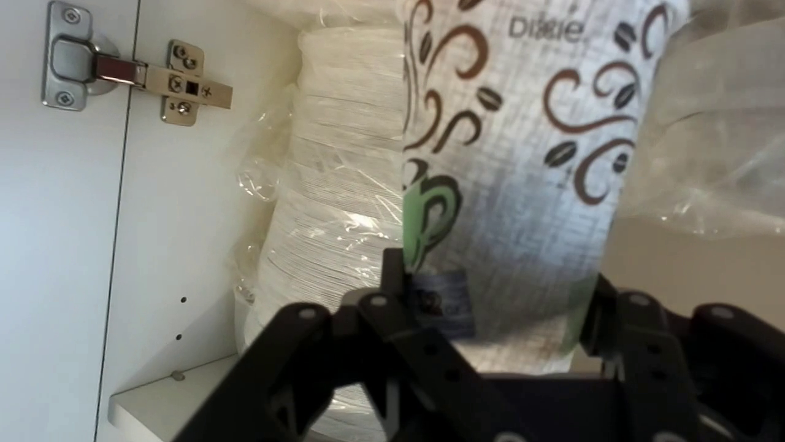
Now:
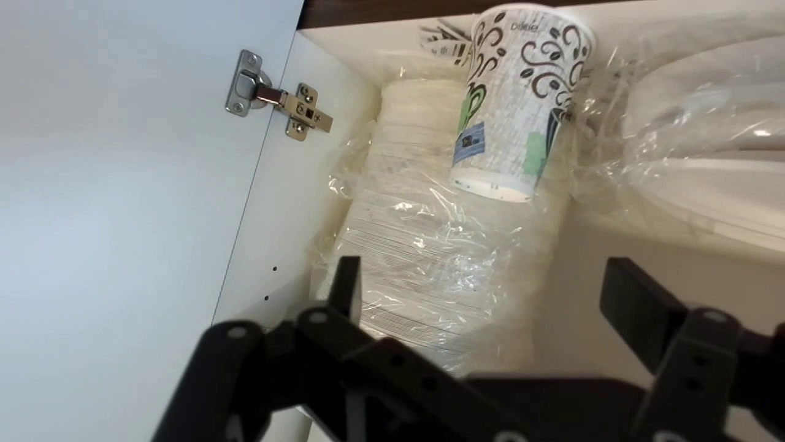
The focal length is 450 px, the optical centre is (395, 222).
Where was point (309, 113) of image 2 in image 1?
[191, 87]
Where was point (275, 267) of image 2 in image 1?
[183, 298]
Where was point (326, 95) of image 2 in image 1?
[218, 52]
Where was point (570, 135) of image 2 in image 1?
hidden
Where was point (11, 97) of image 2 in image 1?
out of view
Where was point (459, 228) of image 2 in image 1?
hidden
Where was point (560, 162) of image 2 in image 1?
hidden
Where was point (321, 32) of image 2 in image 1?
out of view
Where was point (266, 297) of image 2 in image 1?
[178, 336]
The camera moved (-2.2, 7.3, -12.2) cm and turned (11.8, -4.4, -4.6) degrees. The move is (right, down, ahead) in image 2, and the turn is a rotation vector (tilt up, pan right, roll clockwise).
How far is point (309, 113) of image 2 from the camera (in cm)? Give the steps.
Same point in image 1: (191, 87)
Lens distortion: small
Without the rotation = (191, 87) rotated by (-11.8, 4.4, 4.6) degrees = (246, 173)
Disparity in x = 246 - 309 = -63 px
Pixels from centre = 246 - 395 = -149 px
Depth = (focal length * move right - pixels from centre * move ahead) / disparity = (450 * (-2.2) - (-149) * (-12.2)) / (-63) = (-990 - 1817.8) / (-63) = -2807.8 / (-63) = 44.6 cm
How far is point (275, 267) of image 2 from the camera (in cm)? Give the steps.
Same point in image 1: (183, 298)
Lens distortion: small
Without the rotation = (183, 298) rotated by (-11.8, 4.4, 4.6) degrees = (205, 377)
Disparity in y = 377 - 267 = 110 px
Pixels from centre = 377 - 222 = 155 px
Depth = (focal length * move down - pixels from centre * move ahead) / disparity = (450 * 7.3 - 155 * (-12.2)) / 110 = (3285 - (-1891)) / 110 = 5176 / 110 = 47.1 cm
